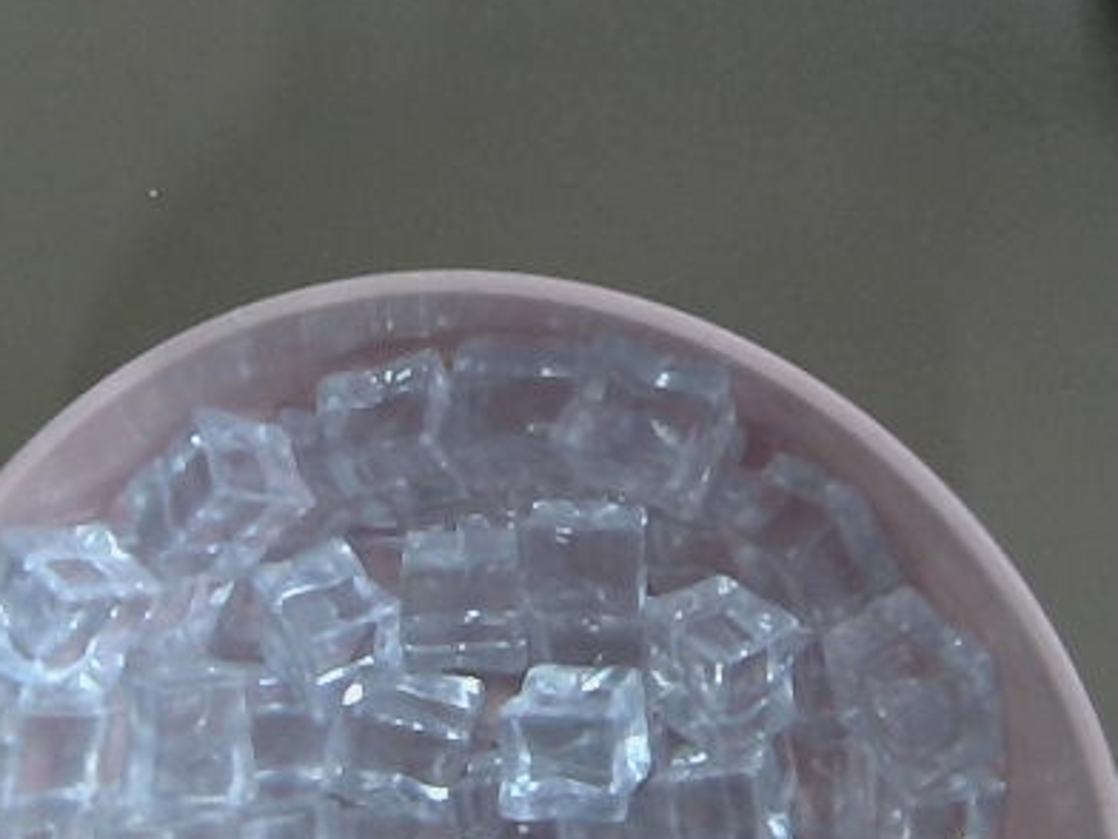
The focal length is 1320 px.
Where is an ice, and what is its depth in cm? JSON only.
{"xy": [574, 723], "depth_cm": 23.8}
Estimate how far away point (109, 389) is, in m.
0.209
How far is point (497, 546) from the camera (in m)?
0.244
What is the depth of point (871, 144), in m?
0.291
